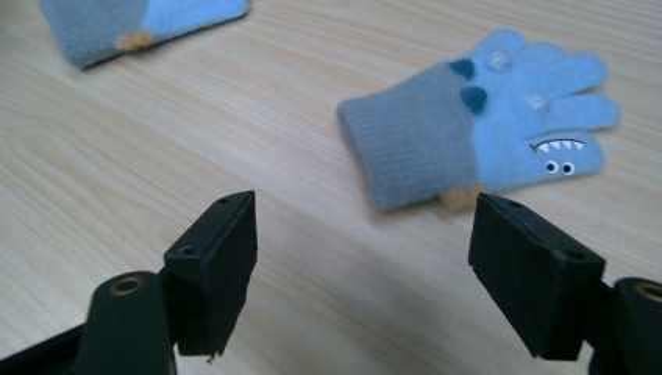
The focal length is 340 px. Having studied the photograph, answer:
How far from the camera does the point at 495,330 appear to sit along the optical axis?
0.121 m

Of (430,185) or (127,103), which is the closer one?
(430,185)

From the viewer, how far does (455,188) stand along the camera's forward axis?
0.439 ft

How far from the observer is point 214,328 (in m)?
0.069

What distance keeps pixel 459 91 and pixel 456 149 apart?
30 millimetres

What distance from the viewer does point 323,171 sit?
0.154 metres

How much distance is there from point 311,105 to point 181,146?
6.7 cm

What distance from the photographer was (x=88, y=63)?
0.611 feet

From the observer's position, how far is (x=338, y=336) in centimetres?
12.2

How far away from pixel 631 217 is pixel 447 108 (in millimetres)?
86

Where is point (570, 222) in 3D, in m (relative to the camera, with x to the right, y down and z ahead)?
(0.098, 0.014, 0.137)

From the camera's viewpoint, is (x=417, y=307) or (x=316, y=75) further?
(x=316, y=75)

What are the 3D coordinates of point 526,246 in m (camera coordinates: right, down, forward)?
(0.043, 0.013, 0.074)

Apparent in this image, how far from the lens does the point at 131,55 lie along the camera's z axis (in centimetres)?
19.6

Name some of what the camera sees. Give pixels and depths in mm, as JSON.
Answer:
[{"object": "plain glove", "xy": [131, 24], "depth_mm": 189}]

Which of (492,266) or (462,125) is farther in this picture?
(462,125)

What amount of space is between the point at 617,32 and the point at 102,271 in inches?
11.09

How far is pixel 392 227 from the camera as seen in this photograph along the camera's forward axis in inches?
5.52
